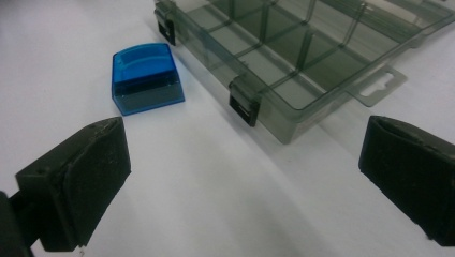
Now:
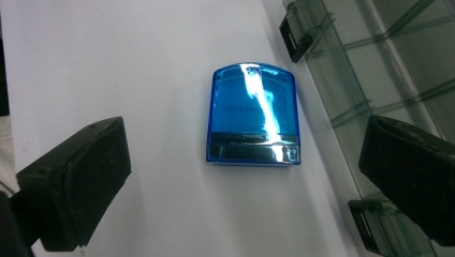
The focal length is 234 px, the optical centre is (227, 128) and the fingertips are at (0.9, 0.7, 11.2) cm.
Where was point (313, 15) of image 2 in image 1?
[165, 6]
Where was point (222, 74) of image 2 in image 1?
[118, 55]
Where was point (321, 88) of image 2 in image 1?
[198, 56]
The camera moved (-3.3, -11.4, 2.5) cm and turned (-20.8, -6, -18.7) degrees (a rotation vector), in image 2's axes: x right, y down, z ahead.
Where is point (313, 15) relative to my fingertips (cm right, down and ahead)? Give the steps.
Same point in image 1: (165, 6)
Lens distortion: small
With the camera's turn undone = (165, 6) rotated by (20.8, 6, 18.7) degrees = (246, -146)
Parallax in y = -146 − 15 = -161 px
Pixels from centre = -146 − 128 = -274 px
Depth = (focal length × move down − pixels from centre × move ahead) / parallax = (234 × (-11.4) − (-274) × 2.5) / (-161) = (-2667.6 − (-685)) / (-161) = -1982.6 / (-161) = 12.3 cm
Right of the camera = (x − centre x) × depth / focal length = (313 − 227) × 12.3 / 234 = 4.5 cm
Down from the camera = (y − centre y) × depth / focal length = (15 − 128) × 12.3 / 234 = -5.9 cm
From the fingertips = (right, down, depth) − fingertips = (4.5, -5.9, 12.3) − (0.9, 0.7, 11.2) = (3.6, -6.6, 1.1) cm
Would closing now pinch that exact spot? no
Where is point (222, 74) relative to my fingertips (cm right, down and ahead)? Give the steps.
Same point in image 1: (118, 55)
Lens distortion: small
With the camera's turn undone = (118, 55) rotated by (20.8, 6, 18.7) degrees = (174, -85)
Parallax in y = -85 − 74 = -159 px
Pixels from centre = -85 − 128 = -213 px
Depth = (focal length × move down − pixels from centre × move ahead) / parallax = (234 × (-11.4) − (-213) × 2.5) / (-159) = (-2667.6 − (-532.5)) / (-159) = -2135.1 / (-159) = 13.4 cm
Right of the camera = (x − centre x) × depth / focal length = (222 − 227) × 13.4 / 234 = -0.3 cm
Down from the camera = (y − centre y) × depth / focal length = (74 − 128) × 13.4 / 234 = -3.1 cm
From the fingertips = (right, down, depth) − fingertips = (-0.3, -3.1, 13.4) − (0.9, 0.7, 11.2) = (-1.2, -3.8, 2.2) cm
Would closing now pinch that exact spot? no
